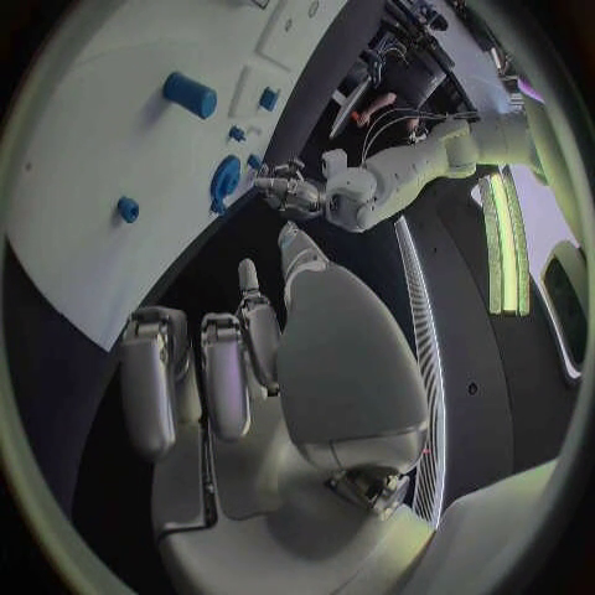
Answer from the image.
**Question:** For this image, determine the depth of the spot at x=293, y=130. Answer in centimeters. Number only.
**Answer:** 38.2

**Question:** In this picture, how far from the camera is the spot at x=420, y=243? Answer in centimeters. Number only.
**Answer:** 177.7

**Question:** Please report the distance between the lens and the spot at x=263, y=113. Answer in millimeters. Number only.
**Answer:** 190

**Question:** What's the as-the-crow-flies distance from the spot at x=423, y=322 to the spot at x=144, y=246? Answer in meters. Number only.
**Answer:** 1.965

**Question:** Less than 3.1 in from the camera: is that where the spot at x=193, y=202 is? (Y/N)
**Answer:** N

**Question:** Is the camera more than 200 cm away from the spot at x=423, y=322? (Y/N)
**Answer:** N

